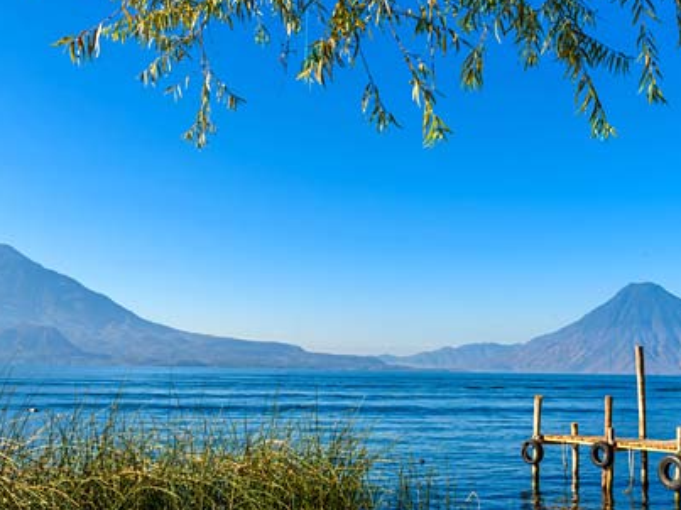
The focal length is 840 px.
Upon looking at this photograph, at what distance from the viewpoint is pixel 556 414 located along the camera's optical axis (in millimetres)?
59980

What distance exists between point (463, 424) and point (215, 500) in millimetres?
34917

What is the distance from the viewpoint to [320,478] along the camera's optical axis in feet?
44.9

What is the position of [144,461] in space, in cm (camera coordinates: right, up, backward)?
(-295, -315, -1292)

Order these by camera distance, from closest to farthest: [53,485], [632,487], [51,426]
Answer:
1. [53,485]
2. [51,426]
3. [632,487]

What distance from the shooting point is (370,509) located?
14714 mm

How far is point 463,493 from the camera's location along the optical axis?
20.0 meters

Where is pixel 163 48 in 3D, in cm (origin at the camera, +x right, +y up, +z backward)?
(-144, 169, -705)

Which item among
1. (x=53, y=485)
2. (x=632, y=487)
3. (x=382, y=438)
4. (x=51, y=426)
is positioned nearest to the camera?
(x=53, y=485)

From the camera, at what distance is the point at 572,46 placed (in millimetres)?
6624

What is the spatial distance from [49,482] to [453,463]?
58.4 ft

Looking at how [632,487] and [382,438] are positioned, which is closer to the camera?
[632,487]

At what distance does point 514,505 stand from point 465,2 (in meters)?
14.2

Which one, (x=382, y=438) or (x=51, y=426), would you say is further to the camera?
(x=382, y=438)

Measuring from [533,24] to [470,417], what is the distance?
156 ft

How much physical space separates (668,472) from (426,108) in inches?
570

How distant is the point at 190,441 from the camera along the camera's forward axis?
1380 centimetres

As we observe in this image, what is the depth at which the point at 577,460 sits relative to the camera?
20.3 m

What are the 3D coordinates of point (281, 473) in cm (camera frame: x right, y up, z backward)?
(-94, -356, -1364)

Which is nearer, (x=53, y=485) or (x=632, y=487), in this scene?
(x=53, y=485)

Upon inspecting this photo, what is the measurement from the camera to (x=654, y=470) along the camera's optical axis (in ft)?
82.8

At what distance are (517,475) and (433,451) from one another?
7.53 metres

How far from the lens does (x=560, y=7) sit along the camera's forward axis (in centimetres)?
662
